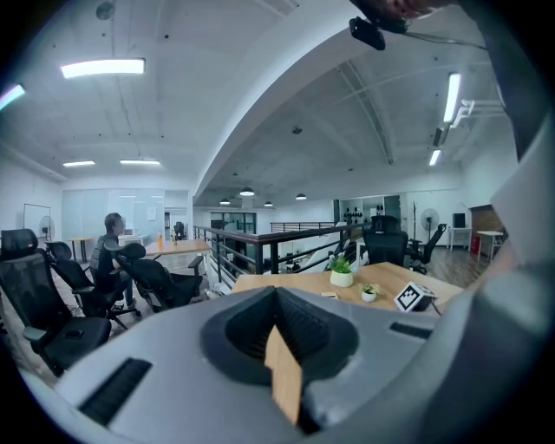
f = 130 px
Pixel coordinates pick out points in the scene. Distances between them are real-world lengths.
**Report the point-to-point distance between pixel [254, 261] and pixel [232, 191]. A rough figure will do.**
5.5 m

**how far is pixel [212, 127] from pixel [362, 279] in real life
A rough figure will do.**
4.1 m

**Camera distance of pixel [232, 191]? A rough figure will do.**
5.9 m

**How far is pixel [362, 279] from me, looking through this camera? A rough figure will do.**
0.7 m

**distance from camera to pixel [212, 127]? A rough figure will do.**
2.7 m

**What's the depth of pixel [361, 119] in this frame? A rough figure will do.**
2.3 m

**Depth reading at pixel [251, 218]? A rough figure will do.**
6.1 m

